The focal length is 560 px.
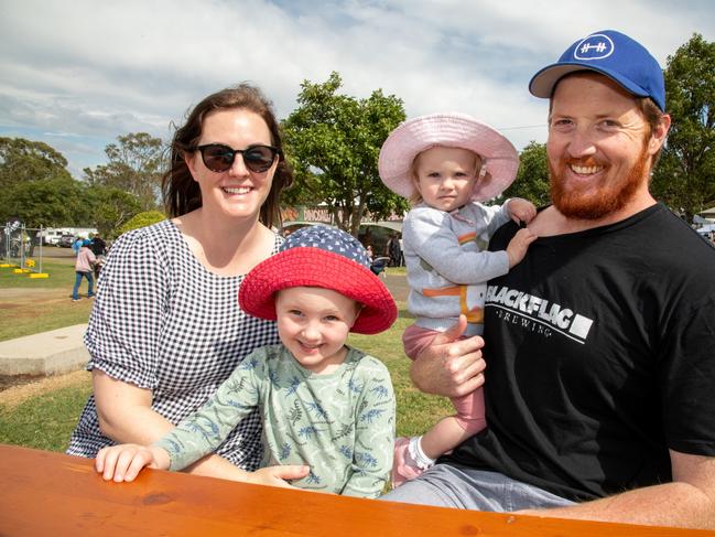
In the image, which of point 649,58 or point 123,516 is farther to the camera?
point 649,58

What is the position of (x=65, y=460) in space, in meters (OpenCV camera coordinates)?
(-0.68, 0.45, 1.32)

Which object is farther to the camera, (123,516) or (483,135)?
(483,135)

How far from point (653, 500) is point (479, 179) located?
1.68 meters

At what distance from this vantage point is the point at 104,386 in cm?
217

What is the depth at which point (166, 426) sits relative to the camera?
2.15 metres

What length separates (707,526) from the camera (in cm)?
155

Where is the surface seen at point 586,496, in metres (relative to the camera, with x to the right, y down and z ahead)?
(0.78, 0.77, 1.91)

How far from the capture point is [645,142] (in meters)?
2.11

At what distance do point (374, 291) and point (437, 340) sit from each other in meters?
0.51

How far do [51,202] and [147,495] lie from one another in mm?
69286

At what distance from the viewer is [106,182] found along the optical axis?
70188 millimetres

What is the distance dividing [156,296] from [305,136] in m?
26.5

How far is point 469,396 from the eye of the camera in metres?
2.24

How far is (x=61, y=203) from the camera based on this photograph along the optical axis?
6278 centimetres

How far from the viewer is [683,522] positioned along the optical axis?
1553mm

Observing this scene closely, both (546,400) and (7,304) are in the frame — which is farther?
(7,304)

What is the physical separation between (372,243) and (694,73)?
85.4 ft

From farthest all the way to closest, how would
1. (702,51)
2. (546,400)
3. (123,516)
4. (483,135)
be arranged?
(702,51) > (483,135) > (546,400) > (123,516)

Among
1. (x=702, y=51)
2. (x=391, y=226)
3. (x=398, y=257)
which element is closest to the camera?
(x=702, y=51)

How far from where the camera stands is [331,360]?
2178 mm

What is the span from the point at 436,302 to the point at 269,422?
913 millimetres

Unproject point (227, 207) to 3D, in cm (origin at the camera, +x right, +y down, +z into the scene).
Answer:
(-56, -26, 244)
